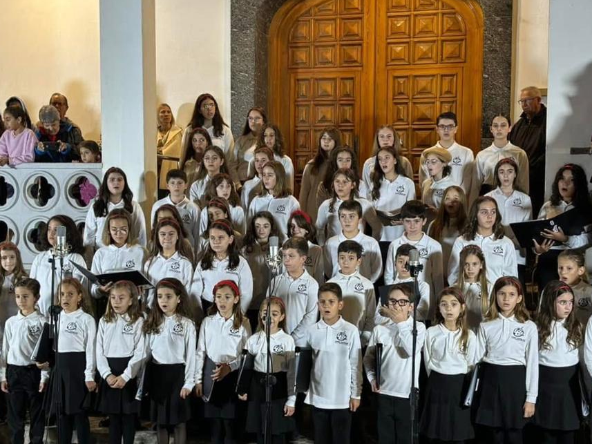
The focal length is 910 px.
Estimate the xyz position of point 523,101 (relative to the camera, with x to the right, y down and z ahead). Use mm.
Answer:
(2112, -1118, 8588)

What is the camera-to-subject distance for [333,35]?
437 inches

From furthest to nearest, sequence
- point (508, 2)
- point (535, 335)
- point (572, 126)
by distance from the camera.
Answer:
point (508, 2) → point (572, 126) → point (535, 335)

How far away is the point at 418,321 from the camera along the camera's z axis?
6.62m

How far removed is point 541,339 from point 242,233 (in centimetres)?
280

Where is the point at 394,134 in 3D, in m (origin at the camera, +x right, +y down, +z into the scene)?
(0.86, -0.76, 8.05)

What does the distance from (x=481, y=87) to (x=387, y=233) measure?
11.4ft

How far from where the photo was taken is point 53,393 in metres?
6.65

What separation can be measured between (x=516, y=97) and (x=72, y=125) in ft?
15.8

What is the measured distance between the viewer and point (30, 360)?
22.8 feet

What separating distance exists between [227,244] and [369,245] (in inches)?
44.8

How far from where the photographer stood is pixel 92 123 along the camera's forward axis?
37.2ft

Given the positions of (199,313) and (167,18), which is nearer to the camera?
(199,313)

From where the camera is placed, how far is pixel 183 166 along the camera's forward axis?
872cm

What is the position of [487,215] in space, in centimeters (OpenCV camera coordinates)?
(145, -5, 699)

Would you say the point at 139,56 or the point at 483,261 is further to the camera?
the point at 139,56

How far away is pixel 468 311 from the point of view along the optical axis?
22.2ft

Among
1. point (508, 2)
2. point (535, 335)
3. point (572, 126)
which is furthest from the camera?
point (508, 2)

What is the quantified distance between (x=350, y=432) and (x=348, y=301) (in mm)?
972

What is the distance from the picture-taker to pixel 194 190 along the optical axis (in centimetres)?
843

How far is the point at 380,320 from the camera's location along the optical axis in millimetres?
6642

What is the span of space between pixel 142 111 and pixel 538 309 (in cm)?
404
